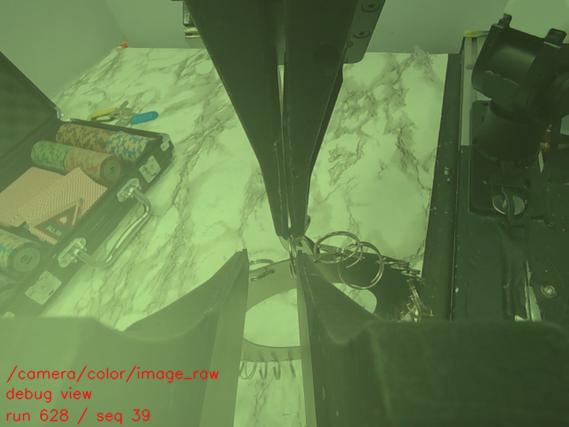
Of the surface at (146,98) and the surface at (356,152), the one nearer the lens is the surface at (356,152).
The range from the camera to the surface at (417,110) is 49 centimeters.
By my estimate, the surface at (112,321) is 35 centimeters from the camera.
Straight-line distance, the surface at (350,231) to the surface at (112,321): 26 centimeters.
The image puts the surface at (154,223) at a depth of 42 centimeters.
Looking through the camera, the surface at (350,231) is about 38 centimeters away.
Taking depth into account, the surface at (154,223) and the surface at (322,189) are 21 centimeters apart.
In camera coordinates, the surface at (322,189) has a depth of 42 centimeters.
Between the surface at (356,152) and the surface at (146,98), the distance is 41 centimeters.
